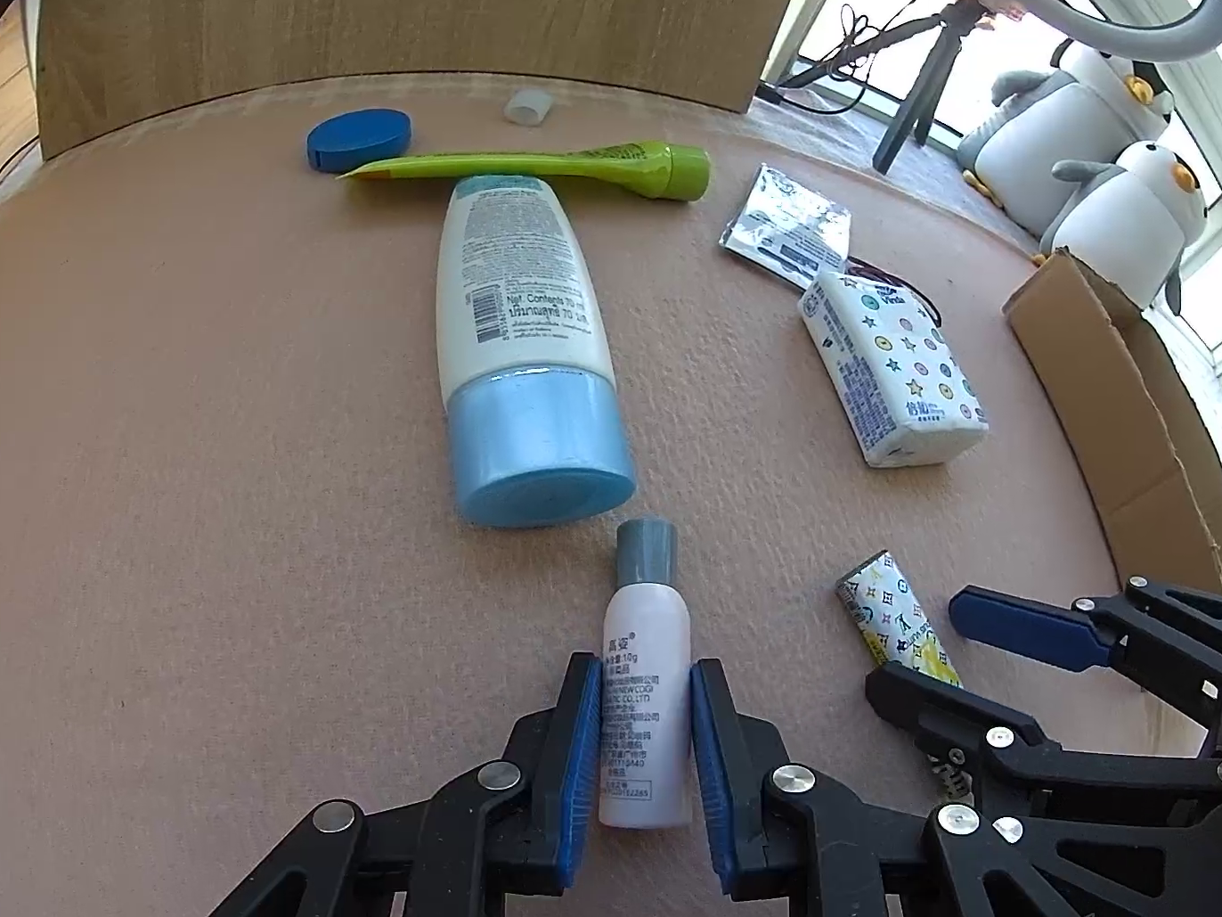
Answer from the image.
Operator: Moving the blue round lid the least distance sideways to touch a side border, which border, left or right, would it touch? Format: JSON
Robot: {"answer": "left"}
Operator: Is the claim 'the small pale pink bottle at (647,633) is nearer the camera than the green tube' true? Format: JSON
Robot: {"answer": "yes"}
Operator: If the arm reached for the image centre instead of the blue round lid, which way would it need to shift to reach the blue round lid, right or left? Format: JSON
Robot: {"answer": "left"}
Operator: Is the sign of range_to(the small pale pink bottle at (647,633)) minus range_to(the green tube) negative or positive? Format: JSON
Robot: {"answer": "negative"}
